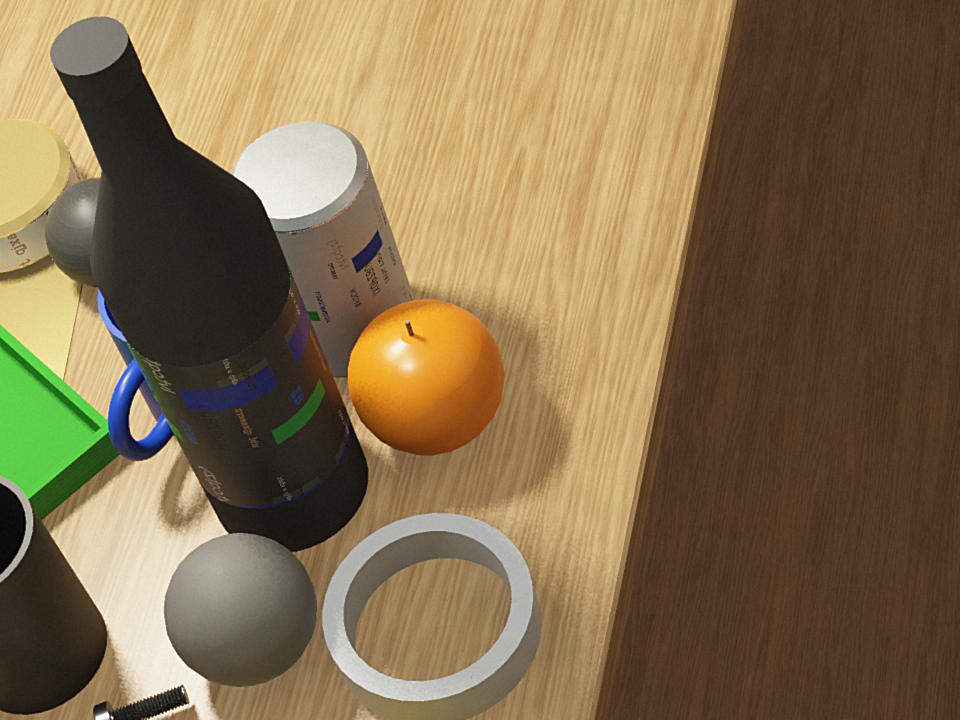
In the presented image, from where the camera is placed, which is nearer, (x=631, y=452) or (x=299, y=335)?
(x=299, y=335)

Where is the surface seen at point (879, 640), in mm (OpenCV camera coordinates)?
(328, 230, 1794)

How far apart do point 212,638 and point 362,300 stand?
7.28 inches

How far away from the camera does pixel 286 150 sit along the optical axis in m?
1.01

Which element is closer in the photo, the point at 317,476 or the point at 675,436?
the point at 317,476

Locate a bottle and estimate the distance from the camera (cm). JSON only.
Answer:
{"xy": [210, 309], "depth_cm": 87.9}

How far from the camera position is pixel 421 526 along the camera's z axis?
0.99 metres

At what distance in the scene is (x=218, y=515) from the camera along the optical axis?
1.02 metres

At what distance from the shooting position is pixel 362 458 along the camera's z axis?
1032 mm

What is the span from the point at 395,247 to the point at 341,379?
7.6 cm

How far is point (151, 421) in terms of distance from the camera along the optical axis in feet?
3.56

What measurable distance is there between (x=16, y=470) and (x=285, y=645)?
0.20m

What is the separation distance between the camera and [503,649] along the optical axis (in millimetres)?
944

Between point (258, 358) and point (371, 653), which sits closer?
point (258, 358)

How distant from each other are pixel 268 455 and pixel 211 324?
3.75 inches

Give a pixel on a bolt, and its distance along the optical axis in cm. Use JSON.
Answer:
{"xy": [144, 706], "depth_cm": 97.3}

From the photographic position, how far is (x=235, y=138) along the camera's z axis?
3.901 feet

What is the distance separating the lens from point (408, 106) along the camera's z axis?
1.18 m

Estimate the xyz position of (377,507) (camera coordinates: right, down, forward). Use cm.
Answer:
(-4.8, 6.9, 102.9)
